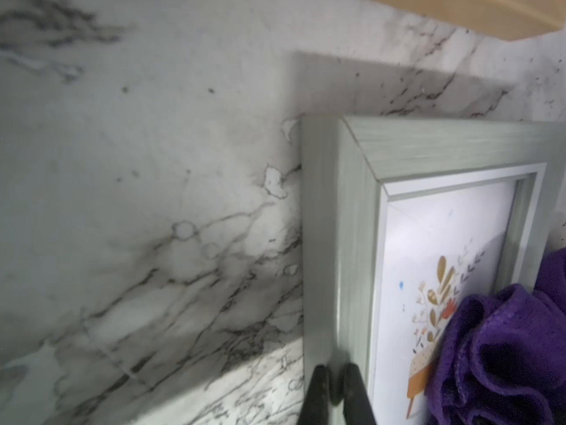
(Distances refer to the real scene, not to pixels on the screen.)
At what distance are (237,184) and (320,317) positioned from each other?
0.044m

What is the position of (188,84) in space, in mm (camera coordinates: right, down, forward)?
(-20, -27, 68)

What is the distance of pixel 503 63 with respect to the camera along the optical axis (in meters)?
0.111

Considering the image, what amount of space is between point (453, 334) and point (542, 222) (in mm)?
69

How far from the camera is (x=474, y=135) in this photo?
0.081 metres

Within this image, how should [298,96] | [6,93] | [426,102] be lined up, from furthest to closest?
1. [426,102]
2. [298,96]
3. [6,93]

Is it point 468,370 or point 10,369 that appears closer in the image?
point 10,369

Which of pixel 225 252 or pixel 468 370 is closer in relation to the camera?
pixel 225 252

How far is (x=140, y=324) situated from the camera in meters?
0.080

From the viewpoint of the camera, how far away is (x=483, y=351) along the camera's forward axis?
11.9cm

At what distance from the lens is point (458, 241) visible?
109 mm

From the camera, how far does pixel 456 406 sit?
0.396 ft

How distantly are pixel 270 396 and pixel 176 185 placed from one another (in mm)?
81

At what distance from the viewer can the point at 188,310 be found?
0.277 ft

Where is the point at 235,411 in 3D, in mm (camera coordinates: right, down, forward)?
(-16, 64, 103)

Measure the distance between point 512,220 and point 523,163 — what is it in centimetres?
3.5

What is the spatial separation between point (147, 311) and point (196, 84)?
0.178ft

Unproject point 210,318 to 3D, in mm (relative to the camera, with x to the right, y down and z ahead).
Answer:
(-20, 29, 88)

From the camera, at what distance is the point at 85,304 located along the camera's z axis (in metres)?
0.074

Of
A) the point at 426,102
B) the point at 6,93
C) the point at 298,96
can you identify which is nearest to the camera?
the point at 6,93

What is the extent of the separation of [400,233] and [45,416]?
4.05 inches

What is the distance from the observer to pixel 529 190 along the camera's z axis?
11.3cm

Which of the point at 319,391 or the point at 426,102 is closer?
the point at 319,391
